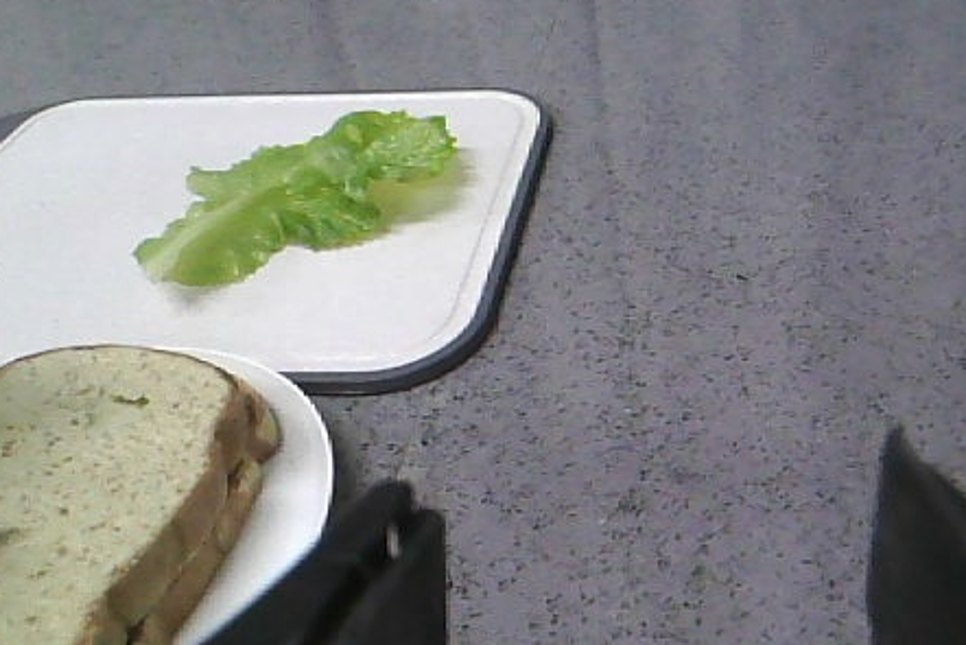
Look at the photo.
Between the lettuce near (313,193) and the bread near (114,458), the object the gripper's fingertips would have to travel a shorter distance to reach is the bread.
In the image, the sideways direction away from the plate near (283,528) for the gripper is right.
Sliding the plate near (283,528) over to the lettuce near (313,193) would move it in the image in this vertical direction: up.
